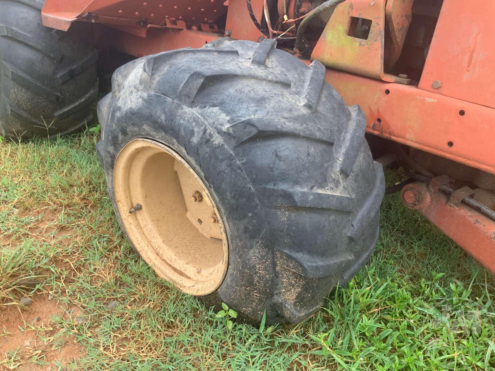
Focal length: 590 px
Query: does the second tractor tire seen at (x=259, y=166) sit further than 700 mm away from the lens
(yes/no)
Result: Yes
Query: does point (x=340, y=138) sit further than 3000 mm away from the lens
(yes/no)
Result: No
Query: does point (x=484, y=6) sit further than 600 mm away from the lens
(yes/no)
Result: Yes
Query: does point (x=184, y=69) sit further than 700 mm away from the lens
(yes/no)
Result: Yes
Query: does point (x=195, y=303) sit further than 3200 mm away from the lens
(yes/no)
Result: No
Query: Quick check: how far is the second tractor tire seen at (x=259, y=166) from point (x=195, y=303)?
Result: 50.7 cm
